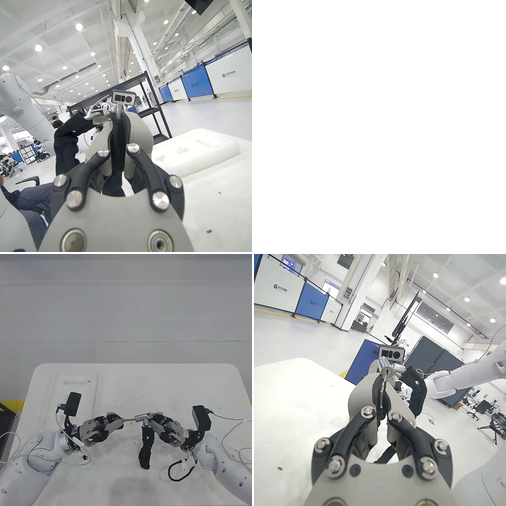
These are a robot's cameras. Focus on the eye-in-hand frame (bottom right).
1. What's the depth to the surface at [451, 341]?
About 23.7 feet.
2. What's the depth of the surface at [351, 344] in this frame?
About 16.0 feet.
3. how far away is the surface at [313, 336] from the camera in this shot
About 10.6 feet.
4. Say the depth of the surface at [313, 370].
About 2.1 feet.
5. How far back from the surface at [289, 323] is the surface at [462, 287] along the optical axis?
About 7.6 feet.
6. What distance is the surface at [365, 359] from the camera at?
About 4.0 feet.
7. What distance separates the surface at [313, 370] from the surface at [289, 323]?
About 11.2 feet.
